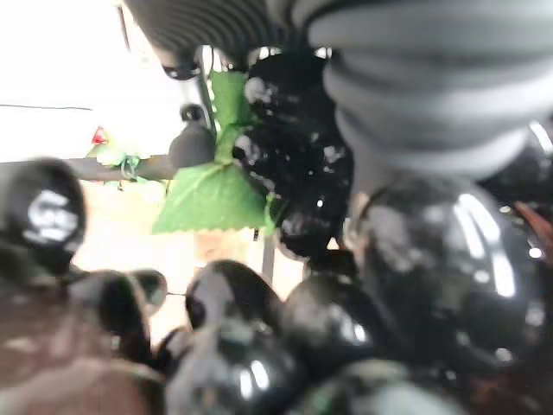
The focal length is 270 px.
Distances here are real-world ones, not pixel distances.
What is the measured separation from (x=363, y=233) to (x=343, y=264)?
2.6cm

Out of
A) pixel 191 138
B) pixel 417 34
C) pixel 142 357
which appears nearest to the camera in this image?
pixel 417 34

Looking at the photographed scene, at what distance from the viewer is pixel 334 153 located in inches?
3.04

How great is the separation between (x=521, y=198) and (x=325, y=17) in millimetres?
57

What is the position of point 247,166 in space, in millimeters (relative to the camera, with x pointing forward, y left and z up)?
(88, 11, 18)

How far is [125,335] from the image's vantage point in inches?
2.40

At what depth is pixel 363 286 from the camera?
0.172ft

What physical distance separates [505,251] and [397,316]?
1.9 cm

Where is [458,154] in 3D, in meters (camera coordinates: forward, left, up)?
(0.052, -0.033, 0.013)

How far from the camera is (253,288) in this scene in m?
0.062

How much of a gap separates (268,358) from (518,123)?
5.9cm

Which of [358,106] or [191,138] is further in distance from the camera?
[191,138]

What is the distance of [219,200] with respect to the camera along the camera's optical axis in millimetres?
106

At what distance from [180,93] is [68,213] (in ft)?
0.221

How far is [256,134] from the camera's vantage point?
0.086 meters

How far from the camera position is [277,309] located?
59mm

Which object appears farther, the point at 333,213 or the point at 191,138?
the point at 191,138

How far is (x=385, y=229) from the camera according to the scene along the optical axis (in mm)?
47

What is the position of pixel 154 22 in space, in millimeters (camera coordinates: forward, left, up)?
(73, 35, 54)

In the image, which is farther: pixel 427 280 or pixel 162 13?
pixel 162 13

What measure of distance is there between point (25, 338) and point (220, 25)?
79 millimetres

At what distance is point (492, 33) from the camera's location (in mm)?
37

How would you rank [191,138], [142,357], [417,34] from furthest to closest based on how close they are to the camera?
1. [191,138]
2. [142,357]
3. [417,34]
